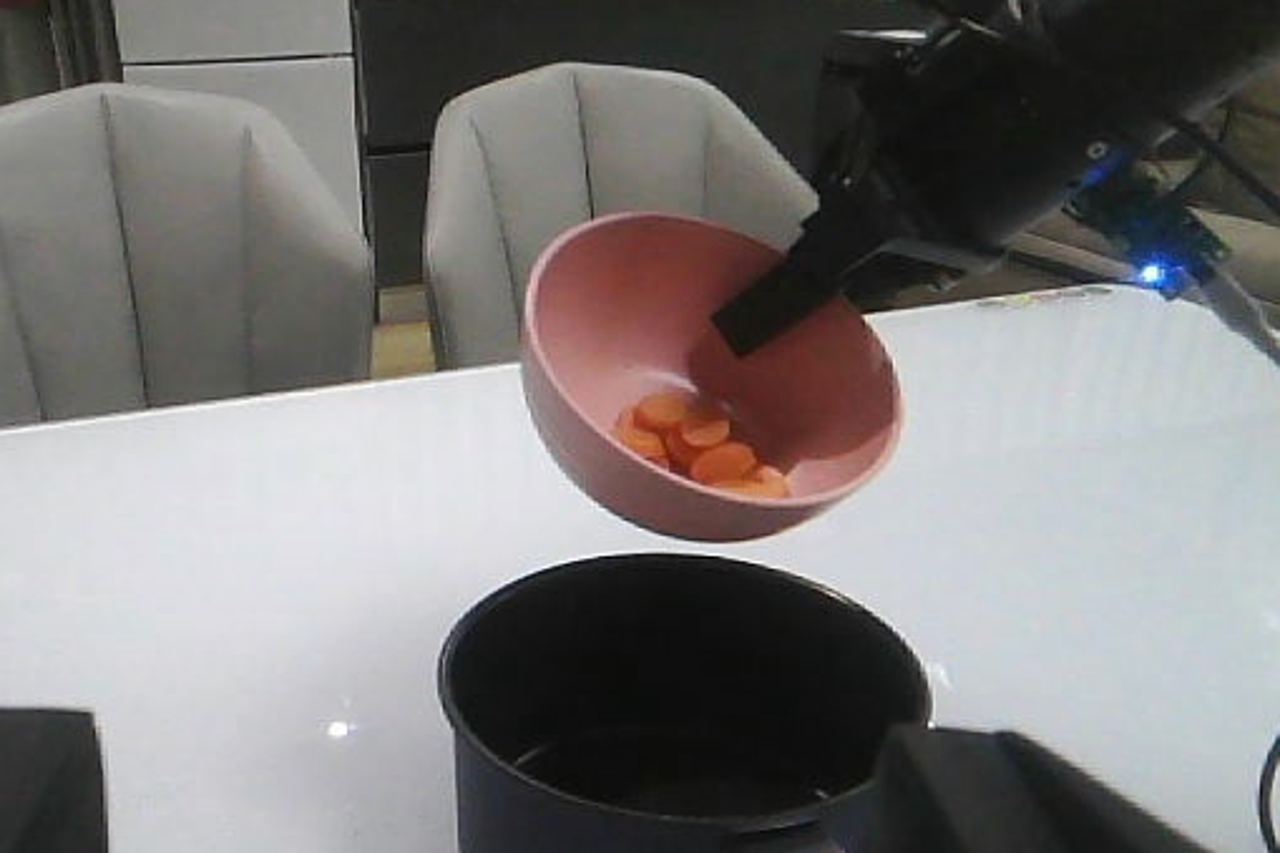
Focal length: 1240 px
- Before I pick it up, is the pink bowl at x=624, y=290 wider than 9 in? True or false?
- False
- What distance separates the pink bowl at x=624, y=290 from the camera?
- About 17.9 in
